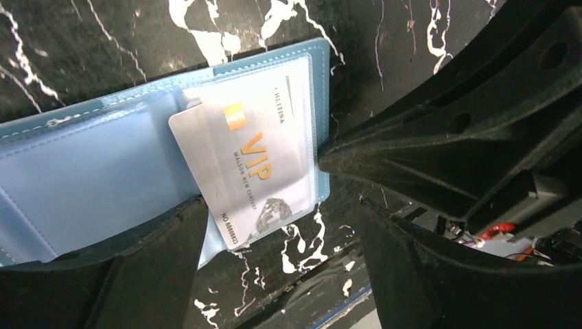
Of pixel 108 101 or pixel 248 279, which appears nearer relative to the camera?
pixel 108 101

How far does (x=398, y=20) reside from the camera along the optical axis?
0.16 m

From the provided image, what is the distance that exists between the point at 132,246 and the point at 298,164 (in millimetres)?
97

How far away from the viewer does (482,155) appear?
0.412 ft

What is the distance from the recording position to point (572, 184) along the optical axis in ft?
0.34

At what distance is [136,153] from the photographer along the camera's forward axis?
0.399 ft

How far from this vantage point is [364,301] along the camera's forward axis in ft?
1.07

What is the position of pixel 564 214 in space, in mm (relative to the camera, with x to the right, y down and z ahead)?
(103, 17, 108)

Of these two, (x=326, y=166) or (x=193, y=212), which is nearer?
(x=193, y=212)

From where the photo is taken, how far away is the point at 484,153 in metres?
0.12

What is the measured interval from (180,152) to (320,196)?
9.3 centimetres

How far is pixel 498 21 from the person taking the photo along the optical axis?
10.4 centimetres

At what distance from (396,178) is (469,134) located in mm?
57

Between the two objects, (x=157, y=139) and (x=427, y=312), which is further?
(x=157, y=139)

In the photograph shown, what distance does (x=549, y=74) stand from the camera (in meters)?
0.08

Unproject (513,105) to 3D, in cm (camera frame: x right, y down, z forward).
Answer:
(6.9, -1.9, 8.9)

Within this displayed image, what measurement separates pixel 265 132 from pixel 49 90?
8.4 cm

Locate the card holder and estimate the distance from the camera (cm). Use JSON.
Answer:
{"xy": [89, 186], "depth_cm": 11.9}
